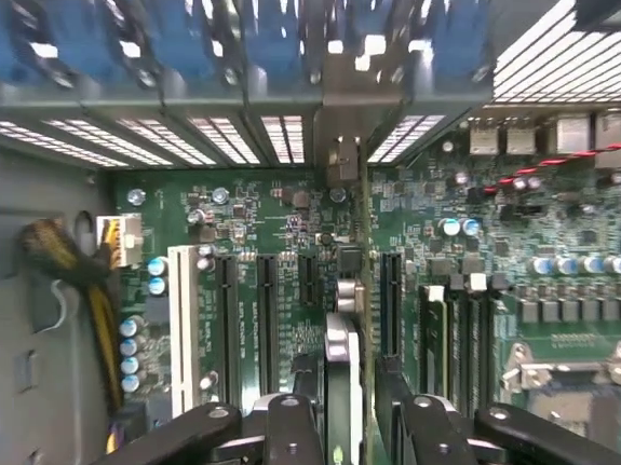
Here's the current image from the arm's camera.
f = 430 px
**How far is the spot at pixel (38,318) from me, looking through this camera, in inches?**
About 6.4 in.

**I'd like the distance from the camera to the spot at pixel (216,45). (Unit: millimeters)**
It's 100 mm away.

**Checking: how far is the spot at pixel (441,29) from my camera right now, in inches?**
The camera is 3.6 in from the spot at pixel (441,29).

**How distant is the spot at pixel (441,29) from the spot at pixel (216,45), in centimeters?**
It's about 5.1 cm.

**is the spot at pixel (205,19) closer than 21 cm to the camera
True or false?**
true

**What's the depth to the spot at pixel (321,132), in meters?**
It's about 0.138 m away.

